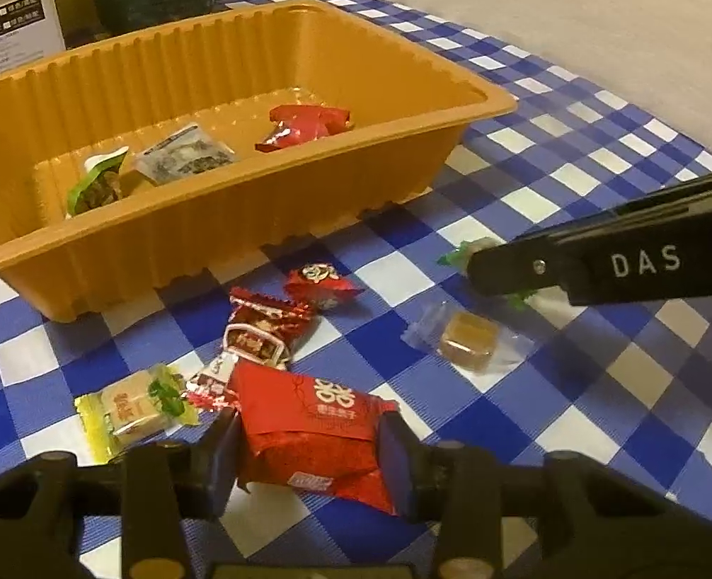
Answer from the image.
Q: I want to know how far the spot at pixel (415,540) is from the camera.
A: ~15.8 centimeters.
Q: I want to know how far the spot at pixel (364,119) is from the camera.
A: ~33.8 centimeters.
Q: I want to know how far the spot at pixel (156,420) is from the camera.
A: ~17.5 centimeters.
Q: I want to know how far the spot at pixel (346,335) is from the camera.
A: ~21.8 centimeters.
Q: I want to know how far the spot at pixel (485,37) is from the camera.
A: ~50.5 centimeters.
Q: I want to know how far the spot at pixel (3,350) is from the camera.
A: ~19.6 centimeters.
